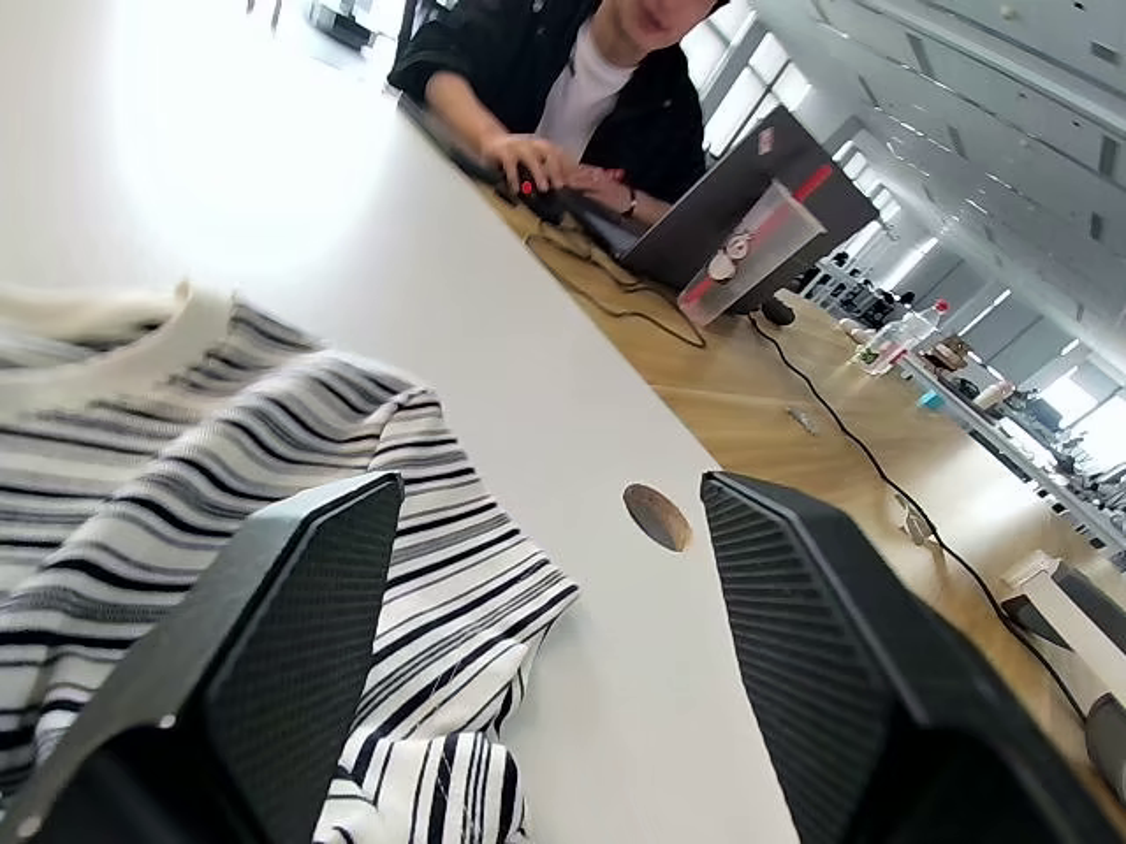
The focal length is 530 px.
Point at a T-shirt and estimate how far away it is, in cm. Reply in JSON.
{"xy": [584, 92], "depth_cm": 81.8}
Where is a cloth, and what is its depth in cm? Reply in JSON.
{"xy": [505, 34], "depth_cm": 77.3}
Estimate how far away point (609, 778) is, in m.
0.17
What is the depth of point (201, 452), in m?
0.16
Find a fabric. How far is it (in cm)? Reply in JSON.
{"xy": [99, 484], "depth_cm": 14.0}
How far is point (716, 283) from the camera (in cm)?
67.8
